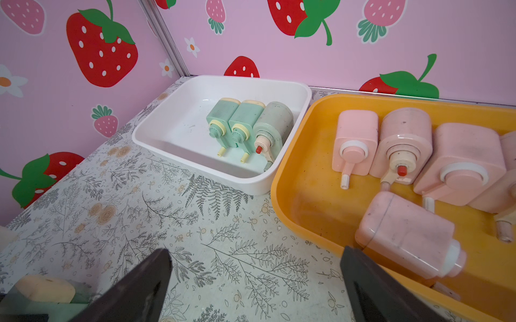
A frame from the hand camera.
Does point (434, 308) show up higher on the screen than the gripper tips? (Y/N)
N.
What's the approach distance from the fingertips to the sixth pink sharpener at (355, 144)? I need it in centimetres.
16.6 centimetres.
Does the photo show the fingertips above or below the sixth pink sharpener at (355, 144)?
Below.
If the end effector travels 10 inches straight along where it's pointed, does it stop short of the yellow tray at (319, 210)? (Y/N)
N.
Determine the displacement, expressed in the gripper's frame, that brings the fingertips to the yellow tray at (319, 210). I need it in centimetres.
Right by 9.9 centimetres, down by 10.5 centimetres and forward by 15.4 centimetres.
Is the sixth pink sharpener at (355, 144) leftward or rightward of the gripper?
Right.
